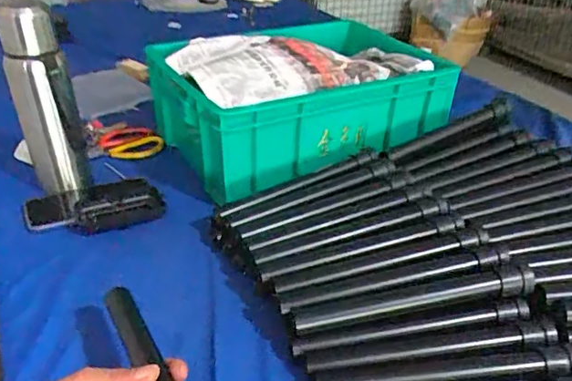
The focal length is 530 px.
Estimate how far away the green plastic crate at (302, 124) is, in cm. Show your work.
Endpoints: (156, 126), (457, 86)
True size ~ 46.7 cm
Size in the image = sqrt((457 - 156)**2 + (126 - 86)**2) = 304 px
Distance from the camera = focal length * true size / size in the image = 530 * 46.7 / 304 = 81.4 cm
